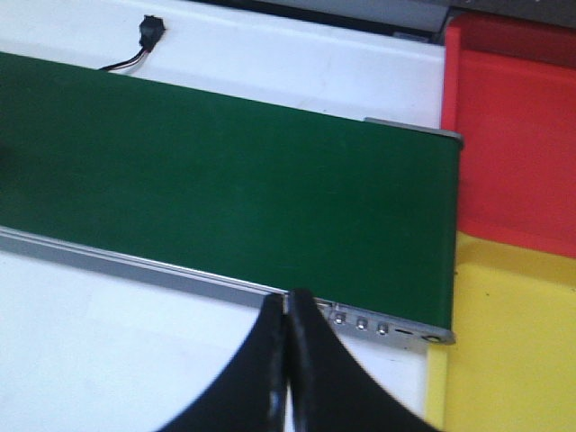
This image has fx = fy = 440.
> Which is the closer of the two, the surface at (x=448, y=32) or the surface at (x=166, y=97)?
The surface at (x=166, y=97).
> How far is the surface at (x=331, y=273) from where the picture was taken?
Roughly 298 millimetres.
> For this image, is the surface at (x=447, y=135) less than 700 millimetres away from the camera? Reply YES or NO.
YES.
